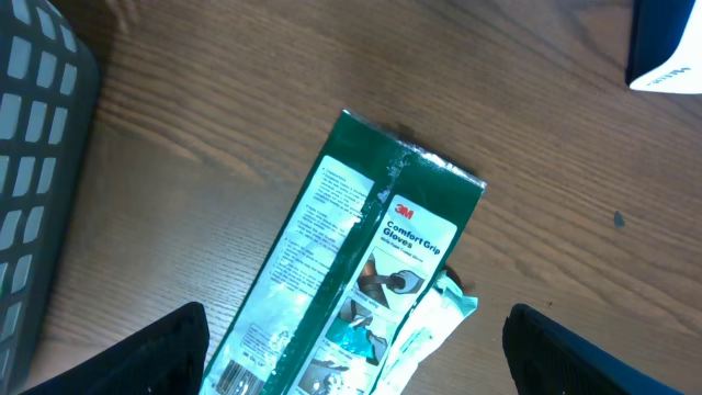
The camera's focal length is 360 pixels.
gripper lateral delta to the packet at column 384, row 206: right: 26mm
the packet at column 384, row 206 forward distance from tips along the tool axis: 194mm
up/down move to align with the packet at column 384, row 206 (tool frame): down: 66mm
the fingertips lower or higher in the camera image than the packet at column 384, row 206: lower
